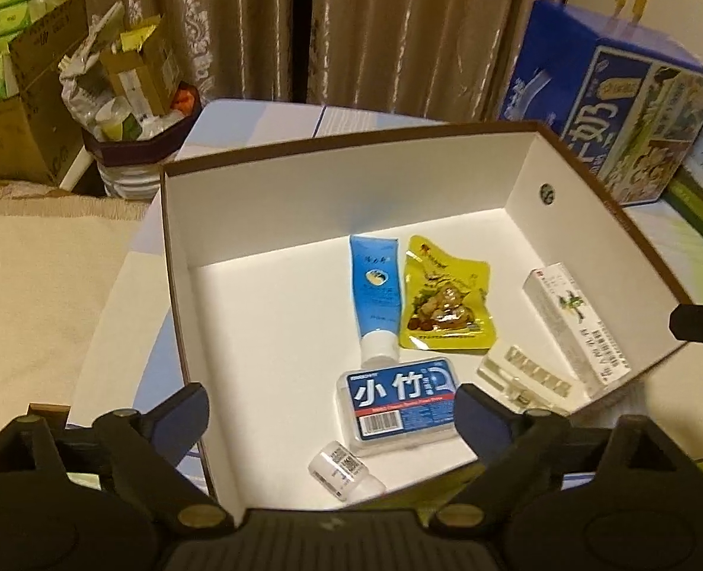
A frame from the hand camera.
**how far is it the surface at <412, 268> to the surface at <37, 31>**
Roughly 97.5 cm.

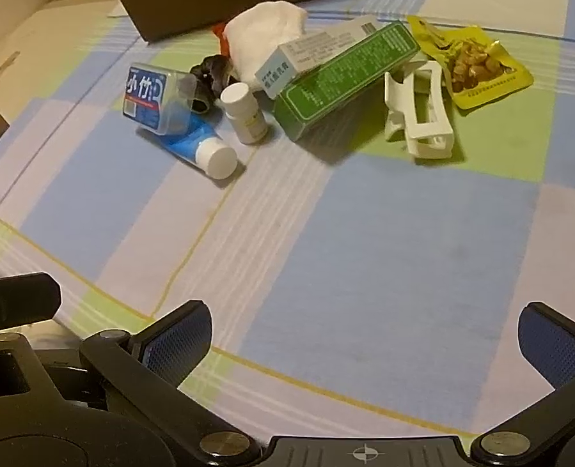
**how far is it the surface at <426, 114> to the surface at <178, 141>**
Roughly 21.5 cm.

